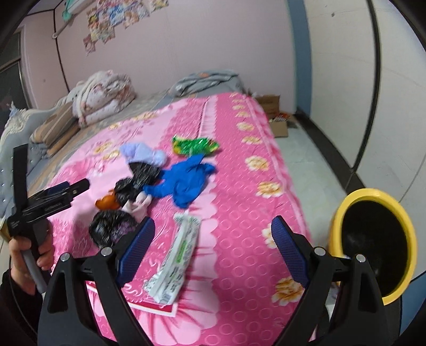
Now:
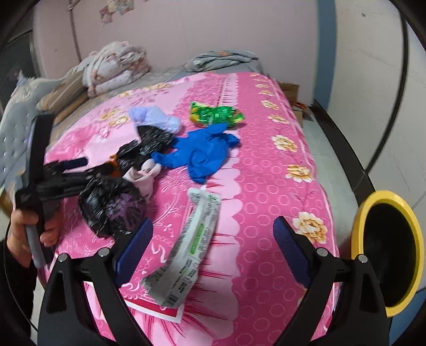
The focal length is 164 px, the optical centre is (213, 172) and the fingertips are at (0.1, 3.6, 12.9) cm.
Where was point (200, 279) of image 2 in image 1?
[187, 282]
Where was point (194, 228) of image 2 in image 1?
[179, 243]
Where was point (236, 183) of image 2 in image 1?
[213, 205]
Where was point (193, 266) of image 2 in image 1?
[180, 271]
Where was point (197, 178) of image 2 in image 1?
[181, 205]
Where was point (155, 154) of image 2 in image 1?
[146, 187]
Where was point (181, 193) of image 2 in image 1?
[169, 218]
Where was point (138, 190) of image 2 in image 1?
[134, 218]
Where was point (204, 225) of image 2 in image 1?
[186, 241]
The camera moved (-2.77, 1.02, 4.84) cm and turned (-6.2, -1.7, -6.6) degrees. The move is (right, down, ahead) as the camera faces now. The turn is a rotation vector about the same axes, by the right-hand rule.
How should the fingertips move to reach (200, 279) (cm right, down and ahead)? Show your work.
In image 1: (187, 282)
Lens distortion: too large to triangulate
Depth ≈ 12.8 cm
Right of the camera ≈ -1.3 cm
Down from the camera ≈ 9.9 cm
Offset = (right, down, depth) − fingertips = (-1.3, 9.9, 12.8) − (0.1, 3.6, 12.9) = (-1.4, 6.3, -0.1) cm
If I closed now, would that point be between the fingertips? no
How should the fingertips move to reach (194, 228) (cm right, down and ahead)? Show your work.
In image 1: (179, 243)
Lens distortion: too large to triangulate
Depth ≈ 14.3 cm
Right of the camera ≈ -1.8 cm
Down from the camera ≈ 5.1 cm
Offset = (right, down, depth) − fingertips = (-1.8, 5.1, 14.3) − (0.1, 3.6, 12.9) = (-1.9, 1.5, 1.4) cm
If I closed now, would that point be between the fingertips? maybe
